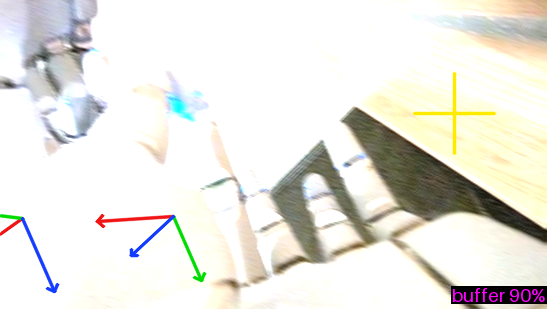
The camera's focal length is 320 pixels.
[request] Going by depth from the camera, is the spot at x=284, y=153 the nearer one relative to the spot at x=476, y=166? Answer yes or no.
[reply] No
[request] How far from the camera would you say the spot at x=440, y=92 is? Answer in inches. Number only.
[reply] 16.4
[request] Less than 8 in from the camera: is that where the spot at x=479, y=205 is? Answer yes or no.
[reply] No
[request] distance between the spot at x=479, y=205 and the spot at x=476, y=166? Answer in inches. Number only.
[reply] 2.3
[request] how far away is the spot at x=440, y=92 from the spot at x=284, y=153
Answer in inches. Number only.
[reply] 20.0
